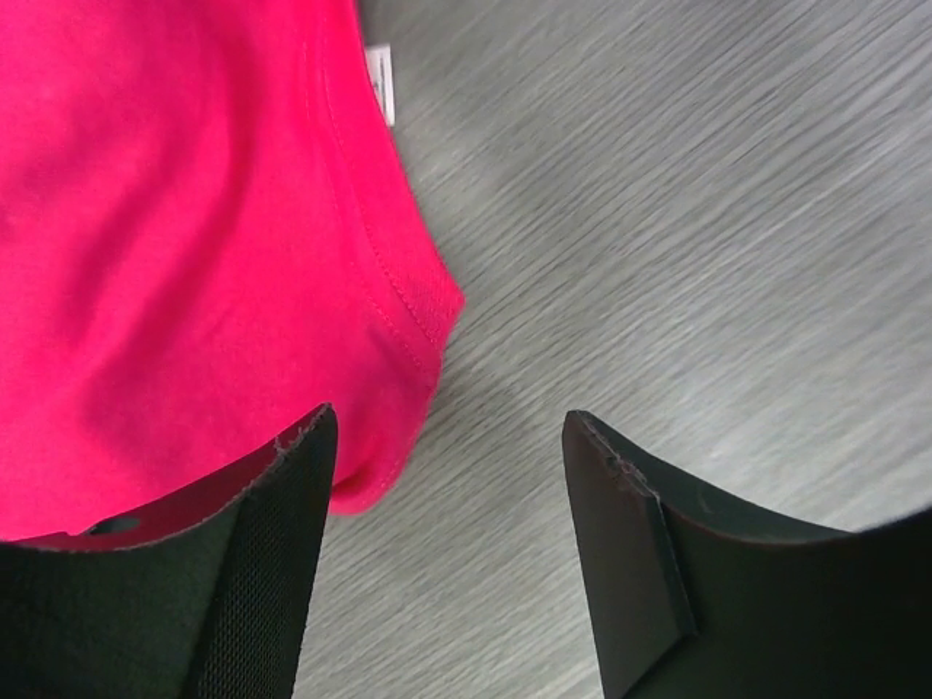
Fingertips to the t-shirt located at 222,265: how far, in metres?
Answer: 0.105 metres.
